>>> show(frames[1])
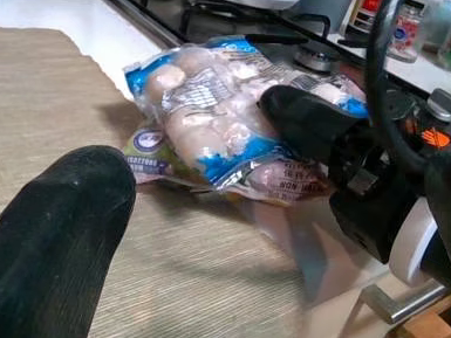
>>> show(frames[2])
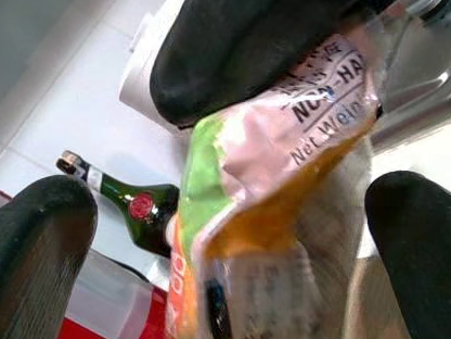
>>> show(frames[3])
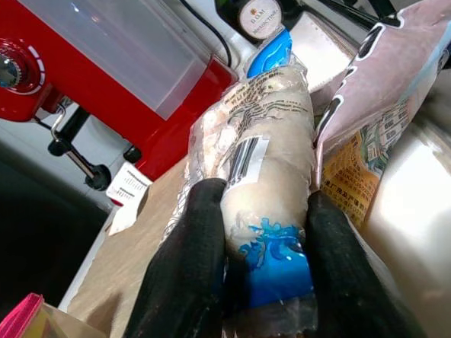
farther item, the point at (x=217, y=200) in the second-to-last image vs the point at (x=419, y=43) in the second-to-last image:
The point at (x=419, y=43) in the second-to-last image.
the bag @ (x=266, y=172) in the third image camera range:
76 mm.
